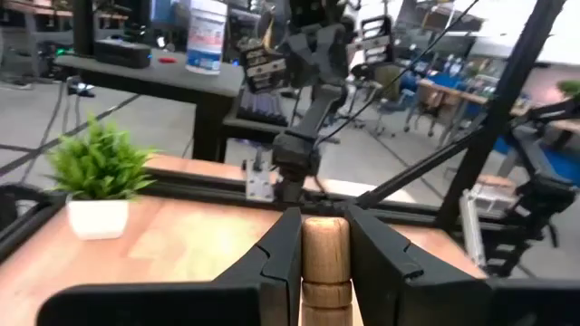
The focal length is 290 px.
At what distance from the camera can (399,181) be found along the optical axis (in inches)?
22.87

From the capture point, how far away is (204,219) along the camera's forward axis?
0.491 metres

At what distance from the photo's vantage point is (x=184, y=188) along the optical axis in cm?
53.9

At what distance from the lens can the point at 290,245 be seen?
74 mm

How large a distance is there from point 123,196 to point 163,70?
23.80 inches

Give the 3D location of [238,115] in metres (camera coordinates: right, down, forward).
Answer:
(-0.155, -0.146, 0.849)

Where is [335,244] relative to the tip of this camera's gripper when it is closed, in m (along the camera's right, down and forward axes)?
(0.003, 0.004, -0.024)

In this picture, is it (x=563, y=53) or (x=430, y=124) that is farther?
(x=430, y=124)

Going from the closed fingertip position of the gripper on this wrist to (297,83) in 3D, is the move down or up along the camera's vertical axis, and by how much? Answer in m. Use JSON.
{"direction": "up", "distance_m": 0.115}

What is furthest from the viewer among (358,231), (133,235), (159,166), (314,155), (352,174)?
(352,174)

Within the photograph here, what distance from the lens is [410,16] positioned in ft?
14.730

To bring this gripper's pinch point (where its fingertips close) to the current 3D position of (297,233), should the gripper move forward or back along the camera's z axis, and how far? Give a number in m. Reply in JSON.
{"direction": "back", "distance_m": 0.027}

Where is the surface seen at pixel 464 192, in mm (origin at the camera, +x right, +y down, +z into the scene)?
(358, 55, 607)

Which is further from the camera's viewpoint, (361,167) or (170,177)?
(361,167)

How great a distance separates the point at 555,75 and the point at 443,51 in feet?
4.808

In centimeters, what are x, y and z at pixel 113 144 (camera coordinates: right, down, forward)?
(-22.5, -2.7, 36.8)

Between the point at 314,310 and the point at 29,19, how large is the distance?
4.833 m

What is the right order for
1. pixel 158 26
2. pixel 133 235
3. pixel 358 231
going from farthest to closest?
1. pixel 158 26
2. pixel 133 235
3. pixel 358 231

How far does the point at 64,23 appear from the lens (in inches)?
150.78

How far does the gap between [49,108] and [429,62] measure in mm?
5135

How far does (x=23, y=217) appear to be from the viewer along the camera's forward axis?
0.380 m

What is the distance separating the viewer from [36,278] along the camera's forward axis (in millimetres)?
325

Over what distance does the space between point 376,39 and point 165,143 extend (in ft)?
9.140

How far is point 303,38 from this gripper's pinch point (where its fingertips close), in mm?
277

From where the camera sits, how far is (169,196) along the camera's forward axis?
1.721ft

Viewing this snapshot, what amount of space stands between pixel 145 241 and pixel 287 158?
26.6cm

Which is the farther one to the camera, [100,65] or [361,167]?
[361,167]
